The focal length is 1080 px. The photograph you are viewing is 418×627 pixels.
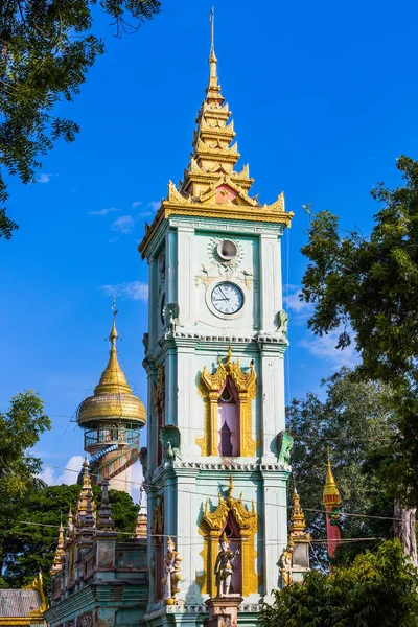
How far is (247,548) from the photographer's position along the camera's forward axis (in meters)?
27.2

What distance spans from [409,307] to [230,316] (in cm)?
1238

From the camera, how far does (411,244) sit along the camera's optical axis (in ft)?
54.9

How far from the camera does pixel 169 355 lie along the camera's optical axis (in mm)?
28031

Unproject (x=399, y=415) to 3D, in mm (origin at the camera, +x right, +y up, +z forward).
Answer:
(2835, -1514, 16062)

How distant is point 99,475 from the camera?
2080 inches

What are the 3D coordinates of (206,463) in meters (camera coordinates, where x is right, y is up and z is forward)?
(-0.07, -3.80, 27.38)

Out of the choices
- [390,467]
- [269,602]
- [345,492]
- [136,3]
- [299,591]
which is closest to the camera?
[136,3]

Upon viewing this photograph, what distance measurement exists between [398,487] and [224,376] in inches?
465

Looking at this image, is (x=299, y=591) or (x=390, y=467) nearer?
(x=390, y=467)

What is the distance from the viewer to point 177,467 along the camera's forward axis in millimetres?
26984

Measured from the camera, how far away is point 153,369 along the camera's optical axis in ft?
98.4

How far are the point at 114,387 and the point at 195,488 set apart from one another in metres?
33.7

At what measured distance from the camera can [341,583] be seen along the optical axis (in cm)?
2166

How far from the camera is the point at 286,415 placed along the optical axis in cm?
4619

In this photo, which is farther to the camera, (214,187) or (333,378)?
(333,378)

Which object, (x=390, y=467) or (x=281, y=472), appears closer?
(x=390, y=467)

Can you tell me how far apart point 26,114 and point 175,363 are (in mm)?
15761

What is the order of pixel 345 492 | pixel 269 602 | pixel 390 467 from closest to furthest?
pixel 390 467 < pixel 269 602 < pixel 345 492

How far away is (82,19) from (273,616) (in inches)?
550

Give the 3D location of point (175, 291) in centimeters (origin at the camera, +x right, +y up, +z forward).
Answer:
(-89, 59, 2845)

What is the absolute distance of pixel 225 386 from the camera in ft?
92.3

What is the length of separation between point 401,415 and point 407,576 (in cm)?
532
